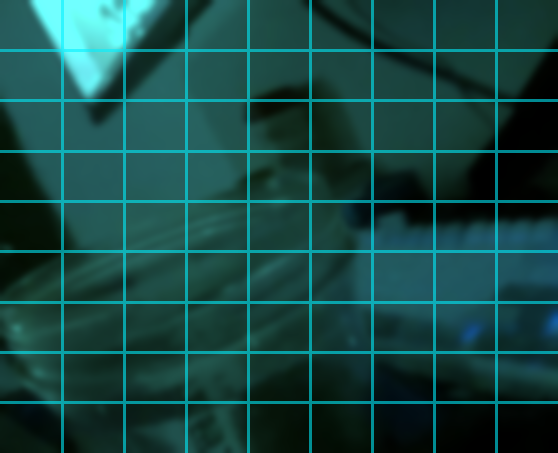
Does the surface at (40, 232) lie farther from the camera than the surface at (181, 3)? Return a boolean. True
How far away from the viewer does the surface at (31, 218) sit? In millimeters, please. Approximately 1257mm.
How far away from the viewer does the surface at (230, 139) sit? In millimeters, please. Approximately 835mm.
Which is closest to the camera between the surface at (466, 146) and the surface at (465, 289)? The surface at (465, 289).
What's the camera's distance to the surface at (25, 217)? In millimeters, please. Approximately 1248mm.
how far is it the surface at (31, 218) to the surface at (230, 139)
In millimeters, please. Approximately 800mm.
